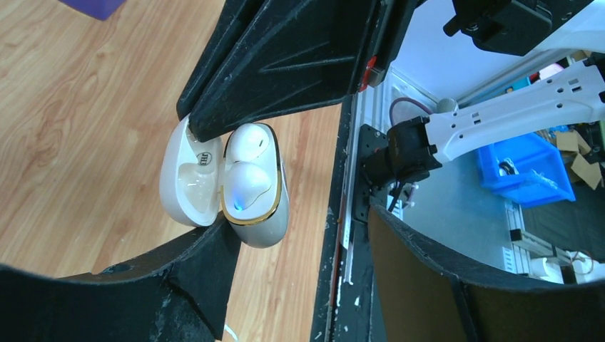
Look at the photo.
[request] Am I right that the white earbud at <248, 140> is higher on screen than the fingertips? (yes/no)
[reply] yes
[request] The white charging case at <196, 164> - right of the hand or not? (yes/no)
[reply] no
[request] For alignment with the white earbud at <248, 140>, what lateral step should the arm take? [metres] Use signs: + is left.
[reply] 0.022
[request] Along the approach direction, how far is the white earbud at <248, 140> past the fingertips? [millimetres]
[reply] 7
